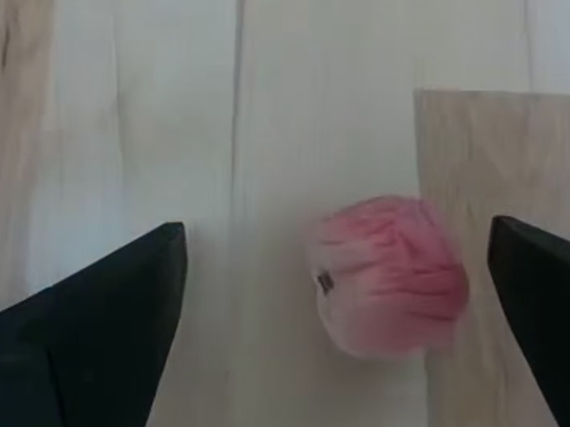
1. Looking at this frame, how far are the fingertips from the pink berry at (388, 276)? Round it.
It measures 0.02 meters.
